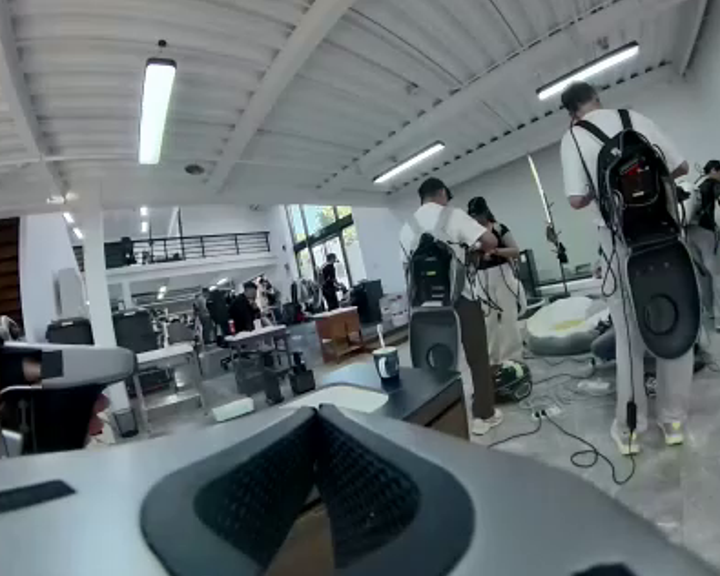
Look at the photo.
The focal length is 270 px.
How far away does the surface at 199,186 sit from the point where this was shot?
Estimated at 311.5 cm.

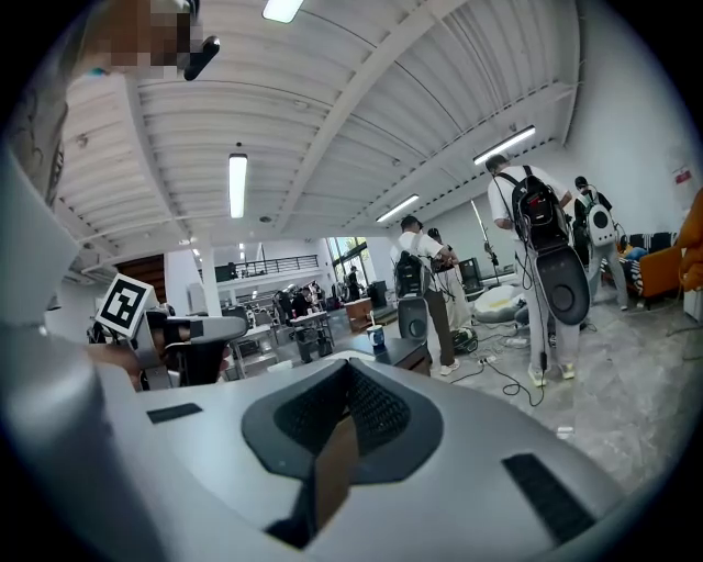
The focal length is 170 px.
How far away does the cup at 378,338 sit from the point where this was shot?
Estimated at 76.0 cm.

